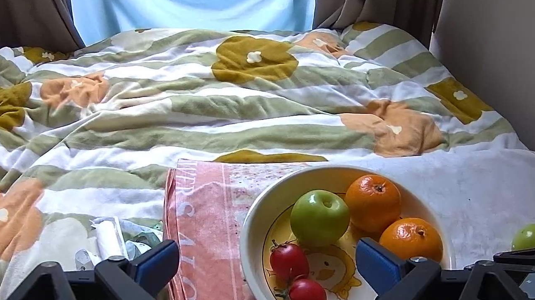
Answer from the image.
Which of the flowered quilt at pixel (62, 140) and the green apple at pixel (319, 217) is the camera farther from?
the flowered quilt
Quick check: width of the green apple at pixel (319, 217)? Roughly is fine. Spell it out.
five centimetres
What's the range from the camera to the red tomato at pixel (289, 262)? Roughly is fine. Spell it out.
twenty-five centimetres
